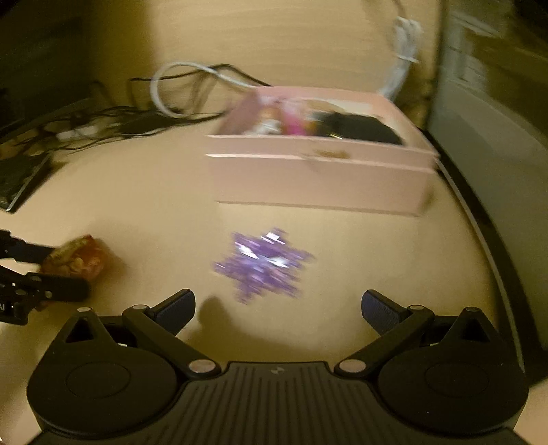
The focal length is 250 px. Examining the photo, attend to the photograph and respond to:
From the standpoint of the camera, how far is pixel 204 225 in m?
0.21

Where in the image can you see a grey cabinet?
(486, 144)

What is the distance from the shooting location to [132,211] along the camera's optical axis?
223 millimetres

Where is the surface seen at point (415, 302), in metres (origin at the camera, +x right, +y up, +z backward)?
(0.090, -0.049, -0.153)

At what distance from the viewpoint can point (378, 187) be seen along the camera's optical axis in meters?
0.20

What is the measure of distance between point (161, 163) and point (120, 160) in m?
0.08

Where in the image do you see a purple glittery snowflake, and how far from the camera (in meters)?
(262, 265), 0.180 meters

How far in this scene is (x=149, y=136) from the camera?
0.36 meters

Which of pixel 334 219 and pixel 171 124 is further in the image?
pixel 171 124

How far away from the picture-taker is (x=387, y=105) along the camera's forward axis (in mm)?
298

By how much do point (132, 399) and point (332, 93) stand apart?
36.0 centimetres

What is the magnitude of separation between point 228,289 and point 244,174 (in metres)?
0.10

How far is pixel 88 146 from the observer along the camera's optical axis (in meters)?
0.36

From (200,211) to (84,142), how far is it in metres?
0.39

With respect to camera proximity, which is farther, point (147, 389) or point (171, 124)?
point (171, 124)

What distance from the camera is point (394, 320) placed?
9.2cm

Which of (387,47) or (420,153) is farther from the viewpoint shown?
(387,47)

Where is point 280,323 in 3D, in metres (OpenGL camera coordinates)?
(-0.001, -0.056, -0.146)

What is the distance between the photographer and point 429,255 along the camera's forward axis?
0.603 ft
